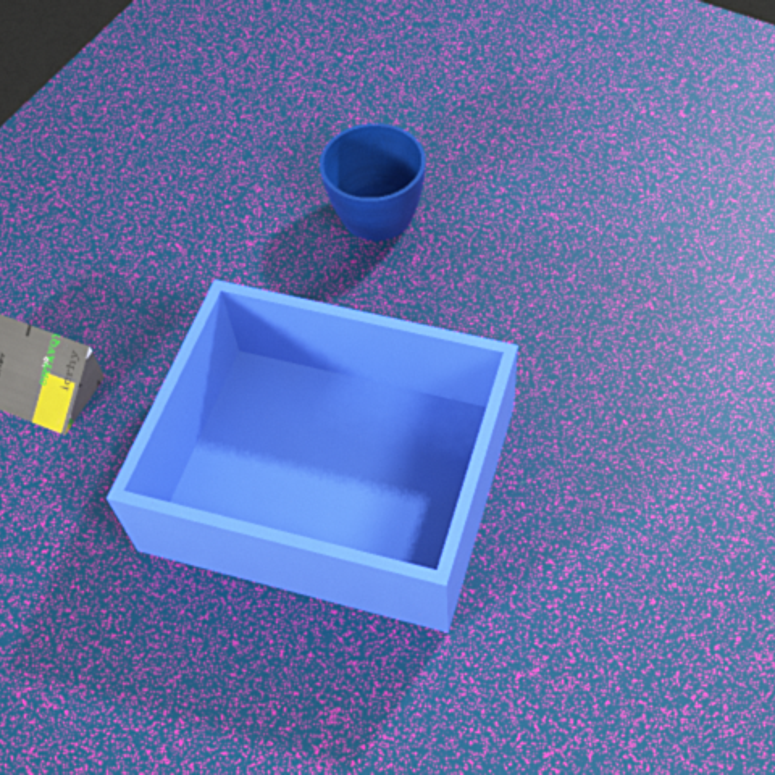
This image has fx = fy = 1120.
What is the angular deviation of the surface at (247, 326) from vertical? 0°.
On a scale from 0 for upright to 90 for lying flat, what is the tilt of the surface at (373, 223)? 12°.
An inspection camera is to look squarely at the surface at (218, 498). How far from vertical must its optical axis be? 0°.
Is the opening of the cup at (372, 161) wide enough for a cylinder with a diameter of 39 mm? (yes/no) Yes.
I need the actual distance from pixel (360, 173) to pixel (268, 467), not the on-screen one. 242 mm.
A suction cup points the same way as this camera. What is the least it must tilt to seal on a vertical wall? 57°.
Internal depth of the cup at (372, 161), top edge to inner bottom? 49 mm.
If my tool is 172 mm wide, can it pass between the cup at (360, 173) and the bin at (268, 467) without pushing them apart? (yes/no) No.
